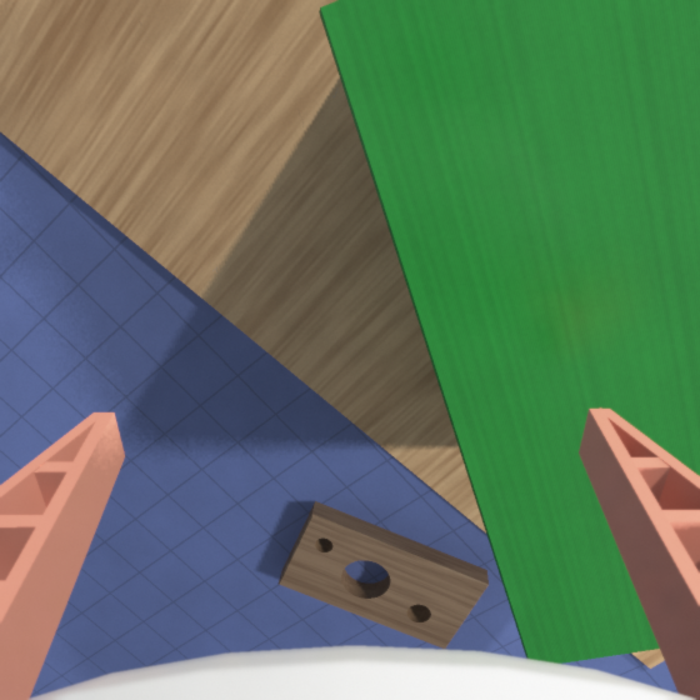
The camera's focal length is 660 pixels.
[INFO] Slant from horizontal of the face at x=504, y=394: 0°
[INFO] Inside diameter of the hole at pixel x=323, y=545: 0.7 cm
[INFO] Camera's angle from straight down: 25°
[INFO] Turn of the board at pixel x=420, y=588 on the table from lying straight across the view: 22°
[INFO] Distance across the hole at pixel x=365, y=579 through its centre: 1.9 cm
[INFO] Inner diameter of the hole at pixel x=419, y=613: 1.0 cm
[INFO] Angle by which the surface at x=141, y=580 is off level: 0°
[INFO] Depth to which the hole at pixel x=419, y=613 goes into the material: 0.7 cm
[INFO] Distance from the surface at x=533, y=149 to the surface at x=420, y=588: 19.6 cm
